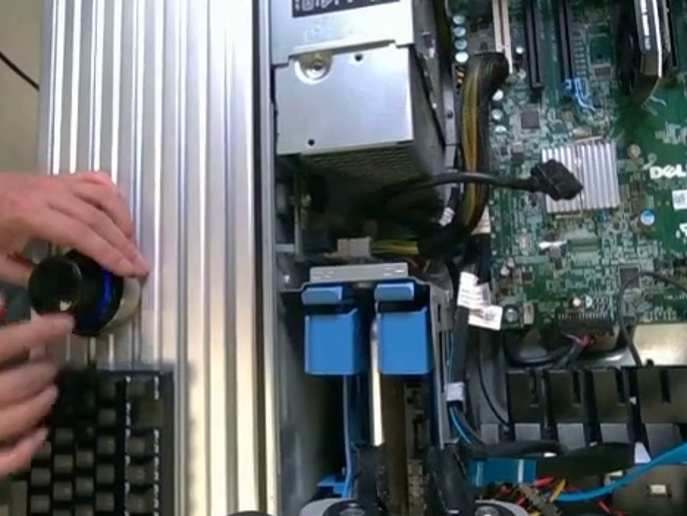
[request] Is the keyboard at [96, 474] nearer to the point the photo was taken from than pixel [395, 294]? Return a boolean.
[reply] false
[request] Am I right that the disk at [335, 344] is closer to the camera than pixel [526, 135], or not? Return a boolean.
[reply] true
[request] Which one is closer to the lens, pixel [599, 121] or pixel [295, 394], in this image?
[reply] pixel [295, 394]
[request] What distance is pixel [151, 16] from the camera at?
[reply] 49.5 centimetres
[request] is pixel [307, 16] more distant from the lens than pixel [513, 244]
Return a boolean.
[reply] false
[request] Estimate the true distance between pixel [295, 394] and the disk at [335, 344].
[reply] 4.4 centimetres
